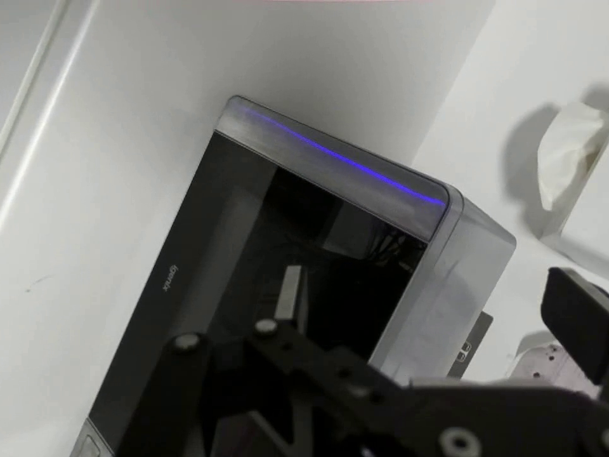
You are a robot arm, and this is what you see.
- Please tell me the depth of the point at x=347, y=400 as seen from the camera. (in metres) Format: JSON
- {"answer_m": 0.085}
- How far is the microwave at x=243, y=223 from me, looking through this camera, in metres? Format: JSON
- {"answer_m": 0.404}
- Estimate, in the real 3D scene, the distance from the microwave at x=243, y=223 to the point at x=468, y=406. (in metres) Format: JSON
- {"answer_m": 0.327}
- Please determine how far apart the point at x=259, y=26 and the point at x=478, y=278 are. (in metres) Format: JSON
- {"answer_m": 0.316}
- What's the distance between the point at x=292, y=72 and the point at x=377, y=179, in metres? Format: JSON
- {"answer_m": 0.210}
